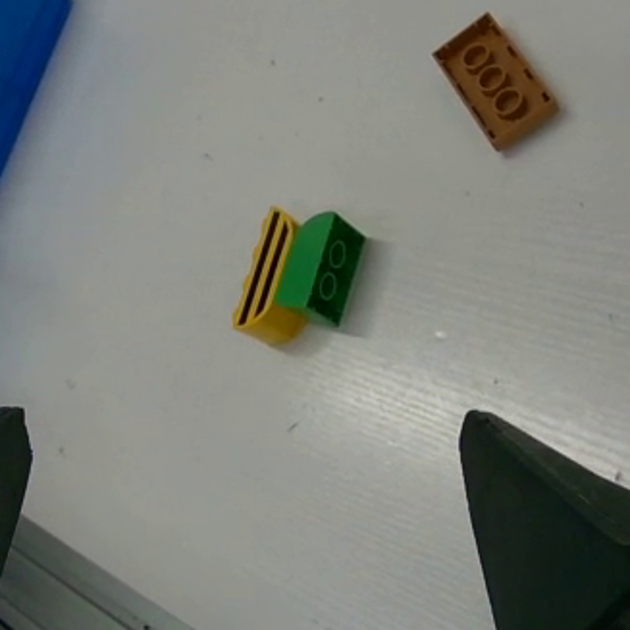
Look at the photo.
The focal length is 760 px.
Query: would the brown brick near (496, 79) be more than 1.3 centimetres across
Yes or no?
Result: yes
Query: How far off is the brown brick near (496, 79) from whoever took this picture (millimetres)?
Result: about 344 millimetres
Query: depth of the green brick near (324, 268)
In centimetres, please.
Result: about 34.8 centimetres
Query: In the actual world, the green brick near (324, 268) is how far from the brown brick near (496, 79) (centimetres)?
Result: about 11.7 centimetres
